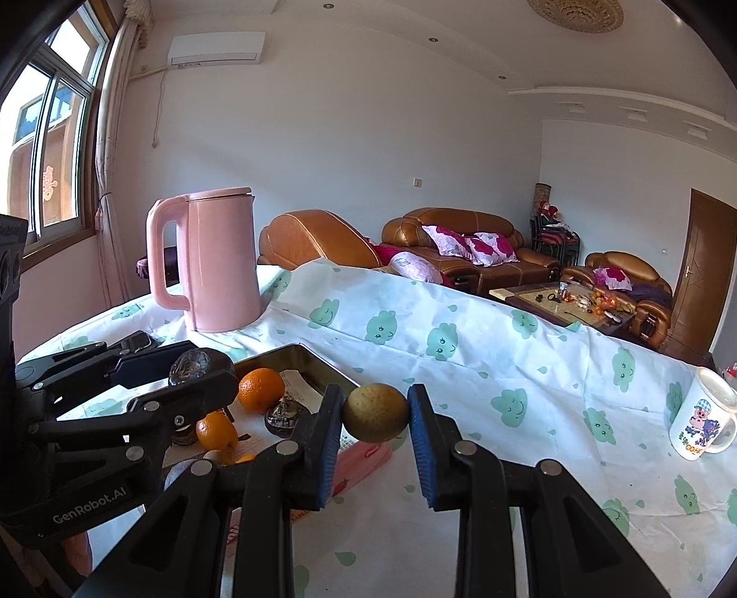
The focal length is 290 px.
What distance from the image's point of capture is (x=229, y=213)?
0.367 meters

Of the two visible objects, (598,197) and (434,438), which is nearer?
(434,438)

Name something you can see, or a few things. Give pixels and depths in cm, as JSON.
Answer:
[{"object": "yellow fruit", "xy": [375, 412], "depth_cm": 10.3}]

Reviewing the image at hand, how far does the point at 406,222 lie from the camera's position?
2.681 m

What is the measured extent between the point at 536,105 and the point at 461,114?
162.4 cm

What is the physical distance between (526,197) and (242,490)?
481.3 centimetres

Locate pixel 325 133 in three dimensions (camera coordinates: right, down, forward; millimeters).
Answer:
(-386, -1485, 2235)

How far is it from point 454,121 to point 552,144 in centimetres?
214.0

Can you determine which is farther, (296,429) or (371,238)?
(371,238)

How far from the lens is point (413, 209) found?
2.937 meters

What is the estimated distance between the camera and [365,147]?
8.061ft

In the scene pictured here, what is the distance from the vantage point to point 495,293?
5.624 ft

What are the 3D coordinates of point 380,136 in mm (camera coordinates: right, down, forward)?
(114, -1599, 2491)

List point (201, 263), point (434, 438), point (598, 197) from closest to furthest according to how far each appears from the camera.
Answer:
point (434, 438), point (201, 263), point (598, 197)

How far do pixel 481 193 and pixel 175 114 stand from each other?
11.407 feet

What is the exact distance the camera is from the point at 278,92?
6.250 feet

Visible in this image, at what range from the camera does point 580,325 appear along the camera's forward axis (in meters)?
0.353

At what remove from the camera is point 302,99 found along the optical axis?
6.645 feet
